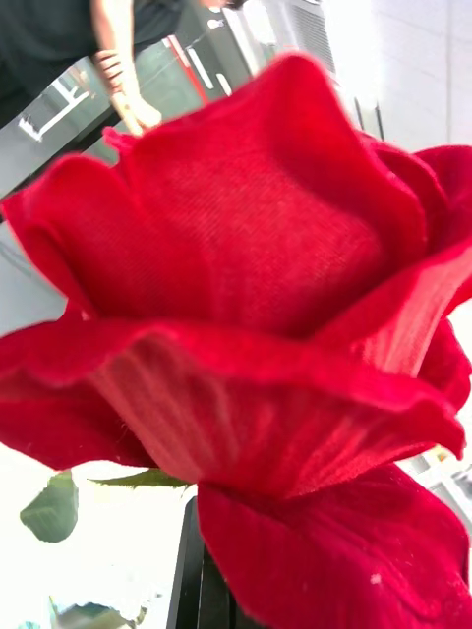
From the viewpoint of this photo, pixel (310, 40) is 3.71 metres away.
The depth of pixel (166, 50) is 5.42 metres.
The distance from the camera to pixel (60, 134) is 4.11 metres.
